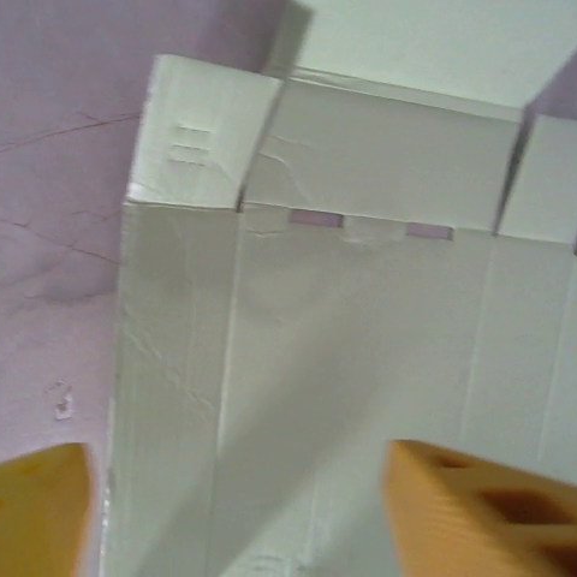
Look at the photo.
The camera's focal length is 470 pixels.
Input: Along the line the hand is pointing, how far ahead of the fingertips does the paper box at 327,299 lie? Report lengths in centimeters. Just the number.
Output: 8
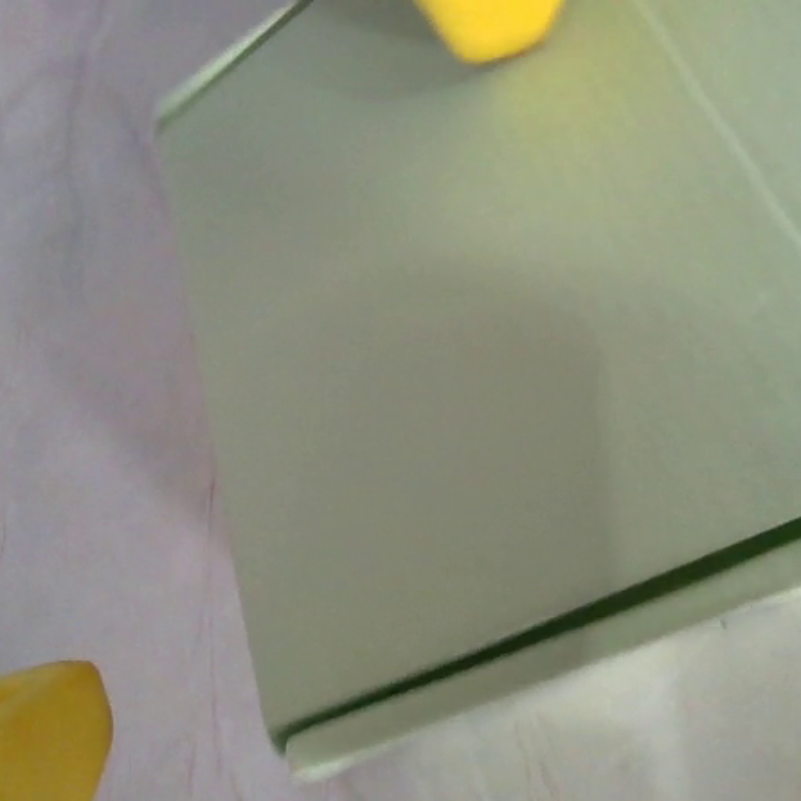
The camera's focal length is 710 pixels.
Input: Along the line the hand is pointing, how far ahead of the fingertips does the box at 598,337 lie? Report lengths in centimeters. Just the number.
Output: 3
